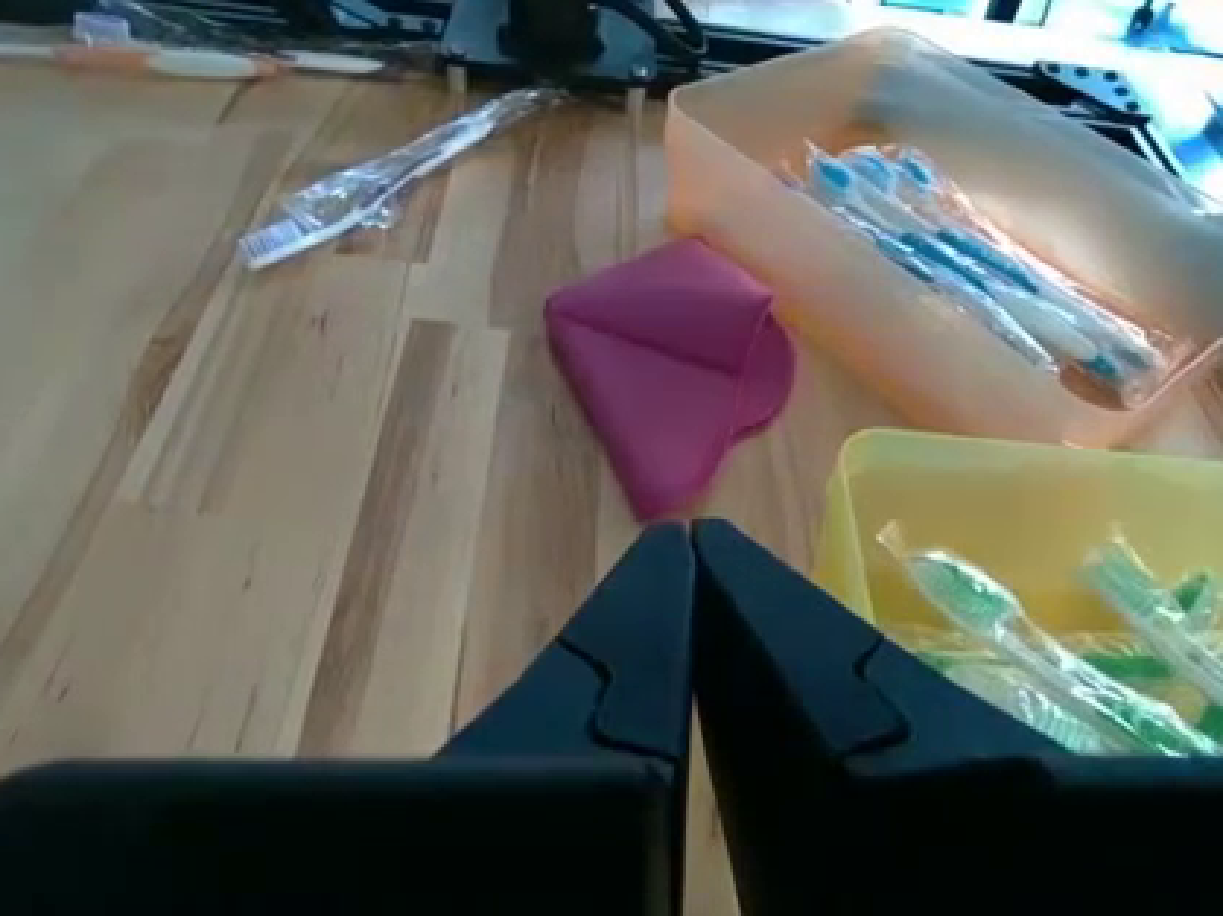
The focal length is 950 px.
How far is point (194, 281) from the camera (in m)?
0.42
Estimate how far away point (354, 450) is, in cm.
36.3
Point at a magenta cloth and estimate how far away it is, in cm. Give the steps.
Location: (666, 336)
Endpoints: (588, 415), (771, 320)
Size in the image = sqrt((771 - 588)**2 + (415 - 320)**2) = 206 px
Actual size ~ 9.0 cm
Distance = focal length * actual size / size in the image = 950 * 9.0 / 206 = 41.5 cm
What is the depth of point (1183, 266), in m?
0.46
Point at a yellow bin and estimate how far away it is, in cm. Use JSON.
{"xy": [1005, 503], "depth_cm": 32.0}
